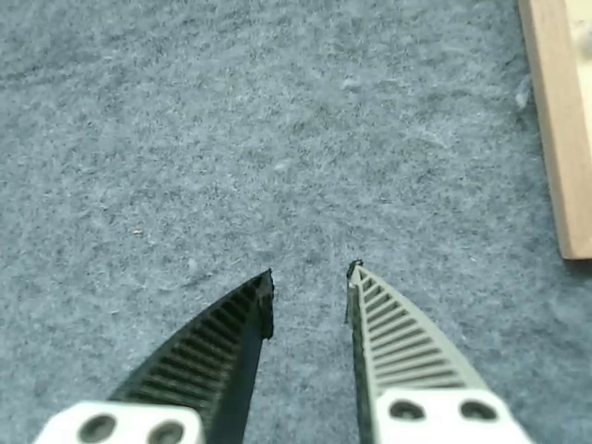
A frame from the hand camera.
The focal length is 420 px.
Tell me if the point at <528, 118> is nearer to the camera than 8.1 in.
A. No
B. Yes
B
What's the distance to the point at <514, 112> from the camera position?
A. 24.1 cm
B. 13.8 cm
B
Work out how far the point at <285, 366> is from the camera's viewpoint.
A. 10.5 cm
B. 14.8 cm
B
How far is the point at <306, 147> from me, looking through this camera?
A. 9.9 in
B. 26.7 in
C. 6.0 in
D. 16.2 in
C
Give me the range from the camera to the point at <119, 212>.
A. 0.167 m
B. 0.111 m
A
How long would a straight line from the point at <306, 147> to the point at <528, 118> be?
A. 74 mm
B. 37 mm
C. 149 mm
A
